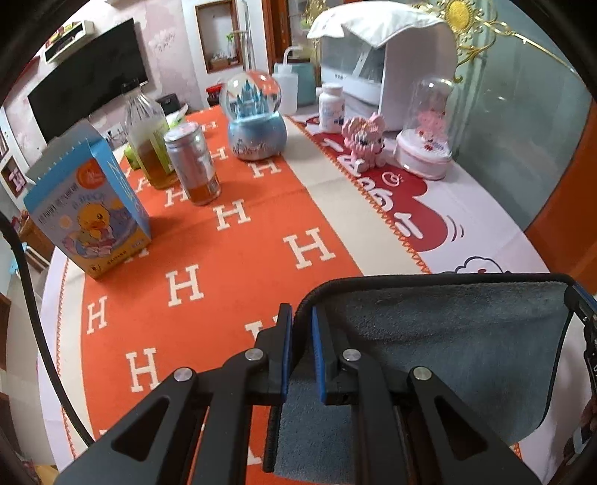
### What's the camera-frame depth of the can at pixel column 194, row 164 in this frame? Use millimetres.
260 millimetres from the camera.

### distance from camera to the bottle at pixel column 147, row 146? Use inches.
Roughly 10.9 inches from the viewpoint.

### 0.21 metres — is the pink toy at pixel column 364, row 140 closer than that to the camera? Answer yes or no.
no

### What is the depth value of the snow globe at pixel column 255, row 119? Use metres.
Looks like 0.311 metres.

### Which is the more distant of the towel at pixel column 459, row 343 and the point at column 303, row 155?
My answer is the point at column 303, row 155.

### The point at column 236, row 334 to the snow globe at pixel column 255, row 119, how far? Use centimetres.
Straight line: 30.5 centimetres.

